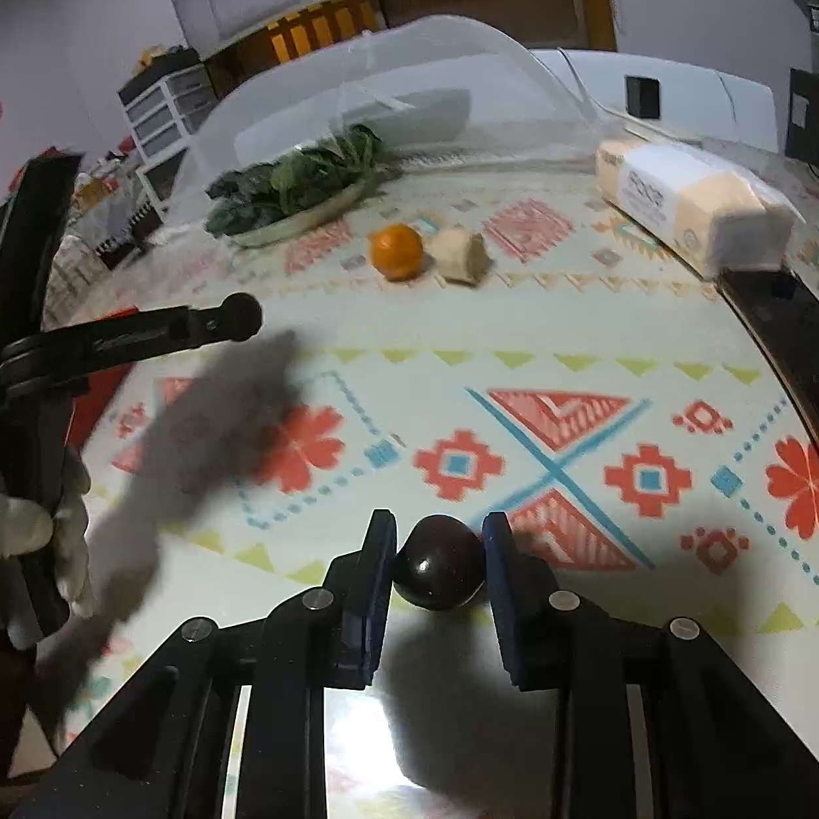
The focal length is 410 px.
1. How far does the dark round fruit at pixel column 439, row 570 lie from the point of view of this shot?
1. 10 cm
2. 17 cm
1
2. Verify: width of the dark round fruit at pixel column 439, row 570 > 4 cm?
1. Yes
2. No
2
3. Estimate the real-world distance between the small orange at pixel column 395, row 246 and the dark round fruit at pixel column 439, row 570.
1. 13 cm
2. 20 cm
2
